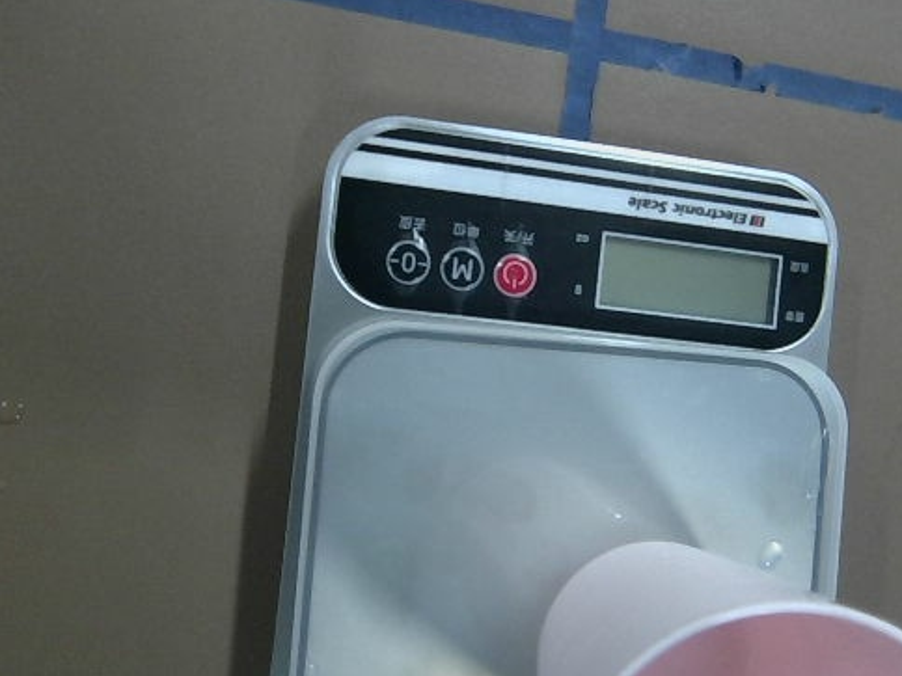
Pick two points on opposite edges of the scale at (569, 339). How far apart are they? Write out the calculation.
Actual span ≈ 14.7 cm
Edges: (299, 439), (839, 498)
Apparent span = sqrt((839 - 299)^2 + (498 - 439)^2) = 543 px
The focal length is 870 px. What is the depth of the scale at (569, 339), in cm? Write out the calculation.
Depth = focal length * actual span / apparent span = 870 * 14.7 / 543 = 23.6 cm
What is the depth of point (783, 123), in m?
0.27
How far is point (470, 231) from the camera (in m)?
0.23
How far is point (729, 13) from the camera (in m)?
0.27
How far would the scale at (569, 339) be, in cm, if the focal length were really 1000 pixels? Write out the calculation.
Depth = focal length * actual span / apparent span = 1000 * 14.7 / 543 = 27.1 cm
